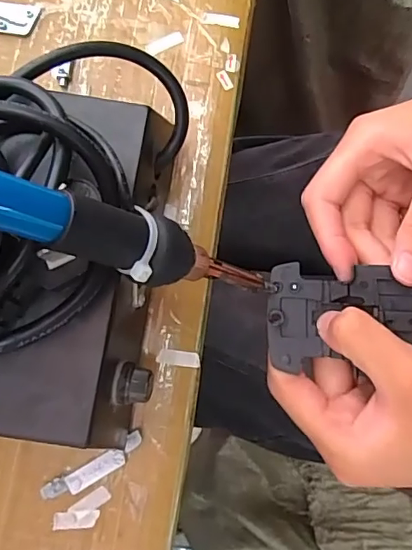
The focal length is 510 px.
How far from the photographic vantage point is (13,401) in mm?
178

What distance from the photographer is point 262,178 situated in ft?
1.440

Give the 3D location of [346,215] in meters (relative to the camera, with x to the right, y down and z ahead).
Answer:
(0.068, -0.031, 0.243)

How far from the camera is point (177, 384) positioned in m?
0.232

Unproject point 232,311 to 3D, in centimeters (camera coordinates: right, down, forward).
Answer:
(2.0, 2.3, 39.2)

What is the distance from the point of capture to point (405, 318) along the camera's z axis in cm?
22.9

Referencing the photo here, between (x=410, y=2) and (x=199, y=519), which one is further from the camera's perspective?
(x=199, y=519)

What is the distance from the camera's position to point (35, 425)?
178mm

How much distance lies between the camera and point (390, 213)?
0.253 metres

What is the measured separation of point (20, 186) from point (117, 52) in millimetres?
88

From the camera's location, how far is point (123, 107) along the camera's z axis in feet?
0.607

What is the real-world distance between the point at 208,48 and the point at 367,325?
151 millimetres

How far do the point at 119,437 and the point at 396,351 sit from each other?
11.6cm

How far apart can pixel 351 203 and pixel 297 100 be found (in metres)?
0.637

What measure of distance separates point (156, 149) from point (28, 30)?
0.339 feet

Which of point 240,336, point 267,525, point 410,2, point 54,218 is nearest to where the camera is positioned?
point 54,218

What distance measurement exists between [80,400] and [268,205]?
0.965 feet

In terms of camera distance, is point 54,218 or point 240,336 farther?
point 240,336

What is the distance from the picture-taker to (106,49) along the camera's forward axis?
0.184 metres

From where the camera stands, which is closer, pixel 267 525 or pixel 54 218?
pixel 54 218

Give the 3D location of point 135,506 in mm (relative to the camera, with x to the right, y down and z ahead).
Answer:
(-28, 89, 226)

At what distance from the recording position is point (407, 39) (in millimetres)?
583

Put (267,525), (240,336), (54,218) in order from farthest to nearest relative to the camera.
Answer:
(267,525), (240,336), (54,218)
